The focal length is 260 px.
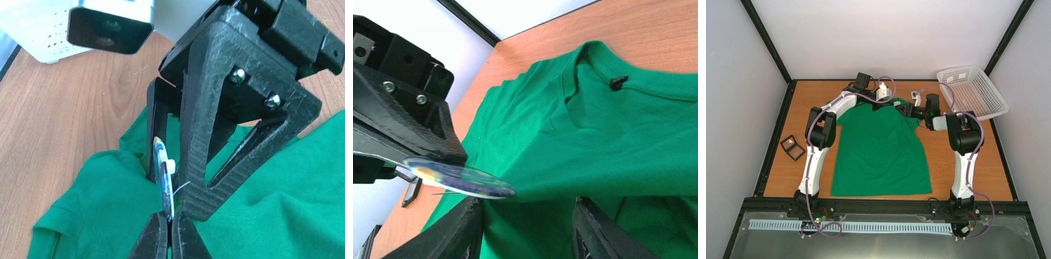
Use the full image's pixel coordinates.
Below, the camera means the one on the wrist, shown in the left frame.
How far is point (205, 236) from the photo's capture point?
0.628 feet

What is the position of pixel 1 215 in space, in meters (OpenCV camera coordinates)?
(-0.157, 0.078, 0.225)

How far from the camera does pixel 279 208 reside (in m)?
0.197

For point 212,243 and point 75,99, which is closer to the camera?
point 212,243

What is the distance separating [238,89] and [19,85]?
34.1 centimetres

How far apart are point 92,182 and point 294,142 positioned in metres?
0.190

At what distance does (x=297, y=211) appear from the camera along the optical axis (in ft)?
0.630

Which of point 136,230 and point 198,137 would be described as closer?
point 198,137

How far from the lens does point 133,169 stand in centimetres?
23.7

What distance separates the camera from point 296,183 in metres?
0.209

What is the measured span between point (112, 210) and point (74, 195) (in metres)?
0.041

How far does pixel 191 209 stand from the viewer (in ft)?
0.355

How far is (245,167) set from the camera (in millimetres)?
115

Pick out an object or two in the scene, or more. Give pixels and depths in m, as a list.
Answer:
- brooch (165,178): 0.095 m

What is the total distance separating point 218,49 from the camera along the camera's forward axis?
0.103 metres

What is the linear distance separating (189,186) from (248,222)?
111mm

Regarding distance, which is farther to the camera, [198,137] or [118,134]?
[118,134]

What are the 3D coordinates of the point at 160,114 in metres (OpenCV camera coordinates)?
(-0.008, -0.009, 0.160)
